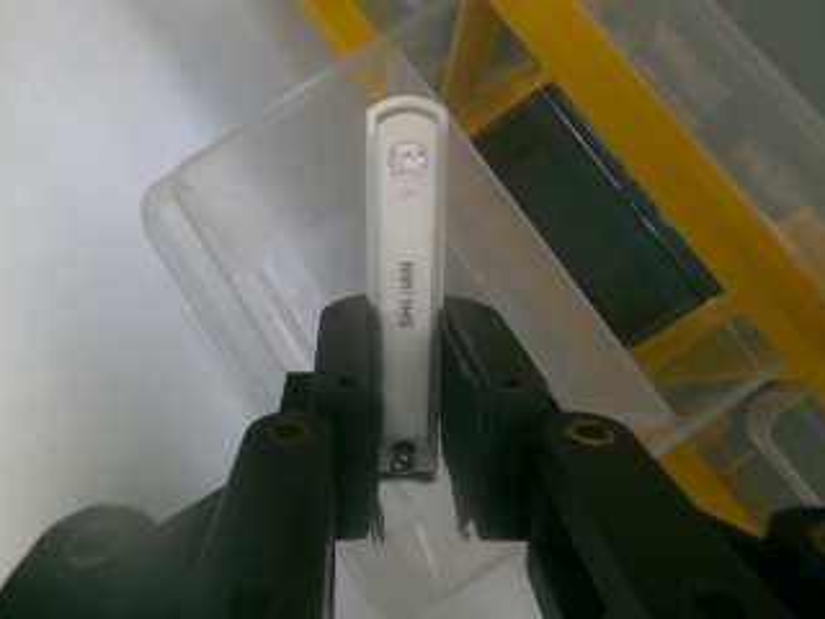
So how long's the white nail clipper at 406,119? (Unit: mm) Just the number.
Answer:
59
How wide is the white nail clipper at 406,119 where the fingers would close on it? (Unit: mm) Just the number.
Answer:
11
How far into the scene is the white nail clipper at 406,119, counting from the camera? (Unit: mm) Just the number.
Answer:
85
